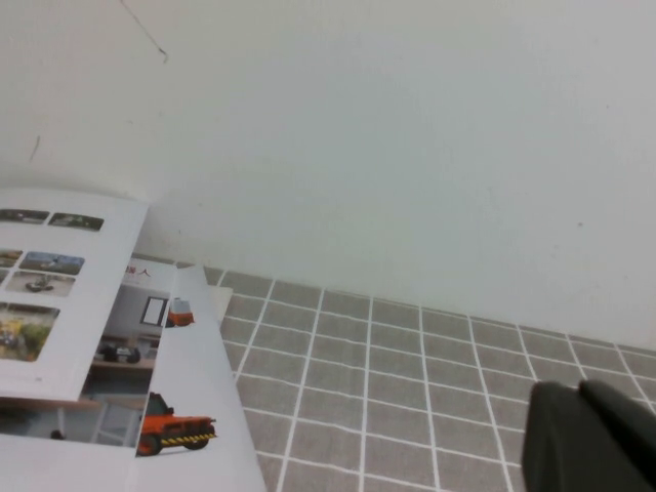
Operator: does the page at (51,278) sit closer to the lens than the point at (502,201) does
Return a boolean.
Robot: True
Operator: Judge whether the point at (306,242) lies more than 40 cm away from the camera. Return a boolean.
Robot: True
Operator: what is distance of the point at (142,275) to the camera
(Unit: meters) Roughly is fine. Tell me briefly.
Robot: The distance from the camera to the point at (142,275) is 0.54 m.
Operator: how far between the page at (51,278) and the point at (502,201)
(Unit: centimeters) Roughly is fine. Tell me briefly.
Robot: The estimated distance from the point at (502,201) to the page at (51,278) is 37 cm.
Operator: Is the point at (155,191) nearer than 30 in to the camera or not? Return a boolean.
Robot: True
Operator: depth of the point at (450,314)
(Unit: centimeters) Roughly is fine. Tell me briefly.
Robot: The distance between the lens and the point at (450,314) is 60 cm.
